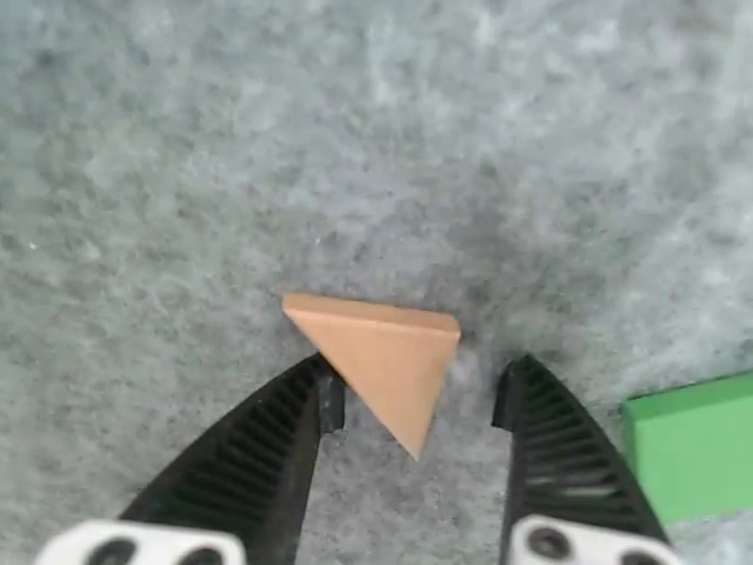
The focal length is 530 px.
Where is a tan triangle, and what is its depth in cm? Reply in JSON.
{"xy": [384, 352], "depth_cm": 11.0}
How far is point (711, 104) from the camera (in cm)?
9.2
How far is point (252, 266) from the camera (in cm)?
10.8
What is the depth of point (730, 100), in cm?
9.2
